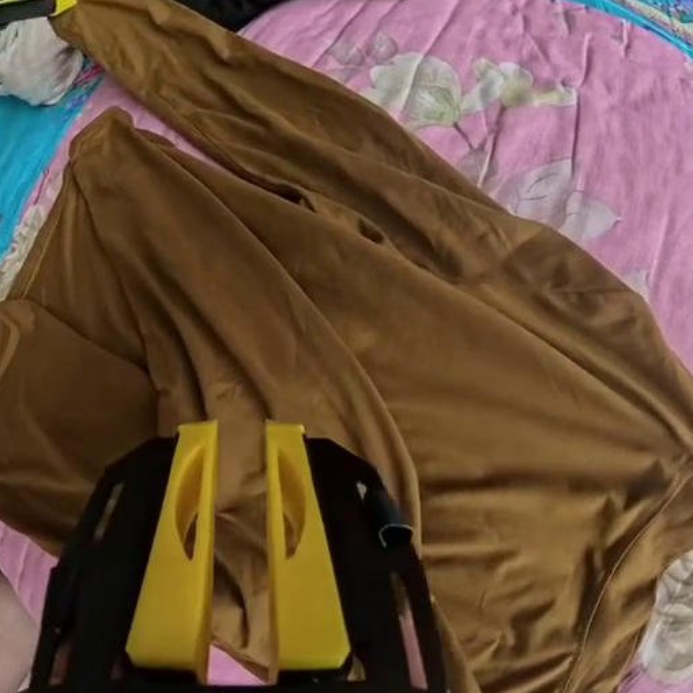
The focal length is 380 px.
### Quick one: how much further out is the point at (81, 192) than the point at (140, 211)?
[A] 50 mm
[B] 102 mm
A

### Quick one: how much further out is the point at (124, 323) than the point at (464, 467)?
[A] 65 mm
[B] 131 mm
A

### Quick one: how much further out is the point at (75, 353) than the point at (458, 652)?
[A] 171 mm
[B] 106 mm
B

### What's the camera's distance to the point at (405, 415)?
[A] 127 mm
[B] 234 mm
B

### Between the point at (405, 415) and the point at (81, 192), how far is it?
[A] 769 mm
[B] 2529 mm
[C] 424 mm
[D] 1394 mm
C

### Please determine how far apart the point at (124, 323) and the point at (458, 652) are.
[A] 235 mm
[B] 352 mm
B

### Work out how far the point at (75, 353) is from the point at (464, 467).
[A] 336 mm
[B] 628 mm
A

